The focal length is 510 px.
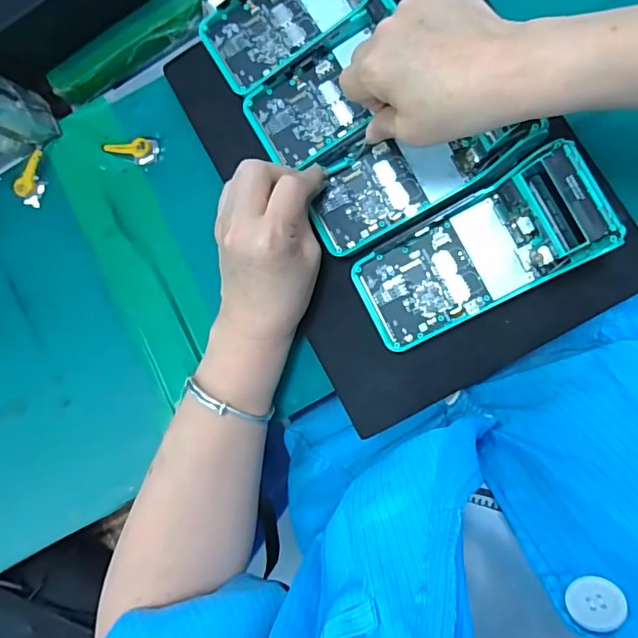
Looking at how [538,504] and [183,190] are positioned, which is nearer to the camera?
[538,504]

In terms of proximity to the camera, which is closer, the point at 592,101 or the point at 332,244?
the point at 592,101

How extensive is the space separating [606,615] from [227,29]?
0.441 m

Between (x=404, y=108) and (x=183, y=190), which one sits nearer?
(x=404, y=108)

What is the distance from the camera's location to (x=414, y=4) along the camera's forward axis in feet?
0.893

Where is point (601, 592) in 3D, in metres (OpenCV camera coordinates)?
(0.102, 0.097, 0.180)

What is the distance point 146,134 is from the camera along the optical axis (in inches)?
17.35

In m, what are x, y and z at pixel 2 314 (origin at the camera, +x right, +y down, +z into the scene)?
(-0.262, -0.007, 0.462)

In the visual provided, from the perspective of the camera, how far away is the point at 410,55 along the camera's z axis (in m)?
0.265

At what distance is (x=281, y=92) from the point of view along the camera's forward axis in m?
0.390

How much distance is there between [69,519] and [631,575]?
423 mm

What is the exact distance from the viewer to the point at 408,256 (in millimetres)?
365

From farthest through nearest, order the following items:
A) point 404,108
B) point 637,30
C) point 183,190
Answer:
point 183,190 → point 404,108 → point 637,30

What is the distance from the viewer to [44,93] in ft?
1.490

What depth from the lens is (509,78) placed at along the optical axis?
251 mm

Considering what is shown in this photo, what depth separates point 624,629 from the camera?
170 mm

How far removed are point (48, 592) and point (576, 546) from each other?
0.535 m

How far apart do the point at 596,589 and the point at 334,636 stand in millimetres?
117

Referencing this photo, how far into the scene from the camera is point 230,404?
0.361 metres

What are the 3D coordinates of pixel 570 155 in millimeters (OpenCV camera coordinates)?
(155, -101, 289)

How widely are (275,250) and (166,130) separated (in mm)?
195

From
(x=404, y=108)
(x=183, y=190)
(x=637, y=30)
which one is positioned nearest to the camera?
(x=637, y=30)

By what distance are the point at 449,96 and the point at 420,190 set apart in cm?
10.4
